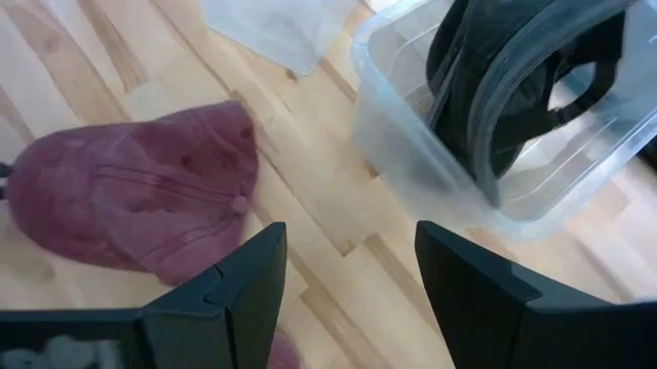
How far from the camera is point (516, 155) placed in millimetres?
353

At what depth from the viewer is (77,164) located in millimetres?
286

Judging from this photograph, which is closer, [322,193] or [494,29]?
[494,29]

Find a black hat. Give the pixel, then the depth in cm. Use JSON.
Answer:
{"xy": [524, 72], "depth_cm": 18.3}

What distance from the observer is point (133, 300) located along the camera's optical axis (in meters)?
0.309

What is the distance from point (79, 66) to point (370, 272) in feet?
1.277

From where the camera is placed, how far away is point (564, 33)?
0.167 metres

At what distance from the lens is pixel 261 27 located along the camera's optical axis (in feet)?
1.315

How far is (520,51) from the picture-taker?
0.181 meters

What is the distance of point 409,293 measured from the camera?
0.338m

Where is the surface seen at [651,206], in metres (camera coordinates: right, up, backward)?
(0.382, -0.025, -0.390)

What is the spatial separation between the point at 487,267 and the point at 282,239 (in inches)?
2.15

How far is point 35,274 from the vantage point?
0.306 metres

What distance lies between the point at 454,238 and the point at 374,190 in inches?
10.76

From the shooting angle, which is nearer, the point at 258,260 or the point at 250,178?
the point at 258,260

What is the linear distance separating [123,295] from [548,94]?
454mm

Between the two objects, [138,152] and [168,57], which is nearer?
[138,152]

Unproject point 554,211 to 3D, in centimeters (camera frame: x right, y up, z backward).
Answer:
(15.1, -1.7, -22.0)
